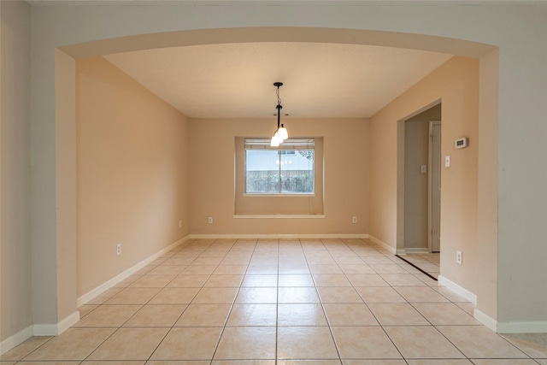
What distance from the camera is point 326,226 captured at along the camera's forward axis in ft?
18.3

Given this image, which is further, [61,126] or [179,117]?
[179,117]

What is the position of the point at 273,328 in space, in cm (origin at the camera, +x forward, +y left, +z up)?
(212, 0, -113)

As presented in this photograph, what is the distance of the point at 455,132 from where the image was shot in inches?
112

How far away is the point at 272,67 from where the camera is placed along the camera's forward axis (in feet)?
10.3

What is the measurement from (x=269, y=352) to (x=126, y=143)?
281 cm

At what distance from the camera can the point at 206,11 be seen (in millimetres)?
2002

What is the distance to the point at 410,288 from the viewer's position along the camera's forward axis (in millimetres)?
2949

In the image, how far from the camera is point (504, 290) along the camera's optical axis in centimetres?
205

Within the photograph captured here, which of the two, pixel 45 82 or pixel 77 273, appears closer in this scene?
pixel 45 82

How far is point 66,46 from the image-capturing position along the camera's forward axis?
206 centimetres

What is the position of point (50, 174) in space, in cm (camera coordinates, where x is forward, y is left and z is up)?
(203, 165, 6)

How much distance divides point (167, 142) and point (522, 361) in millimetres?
4715

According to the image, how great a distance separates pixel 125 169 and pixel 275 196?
3263mm

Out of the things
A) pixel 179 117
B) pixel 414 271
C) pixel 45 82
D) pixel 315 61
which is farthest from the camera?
pixel 179 117

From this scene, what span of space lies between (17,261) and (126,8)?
1.97m

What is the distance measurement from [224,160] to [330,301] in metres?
3.72

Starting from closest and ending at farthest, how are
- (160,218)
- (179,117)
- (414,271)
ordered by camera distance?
(414,271) → (160,218) → (179,117)

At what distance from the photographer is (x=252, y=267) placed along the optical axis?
12.1 feet

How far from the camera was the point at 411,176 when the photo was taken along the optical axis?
4.46 meters

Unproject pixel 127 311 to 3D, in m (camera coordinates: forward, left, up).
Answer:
(2.44, 1.30, -1.15)

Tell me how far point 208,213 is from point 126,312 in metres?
3.22

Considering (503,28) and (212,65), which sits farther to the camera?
(212,65)
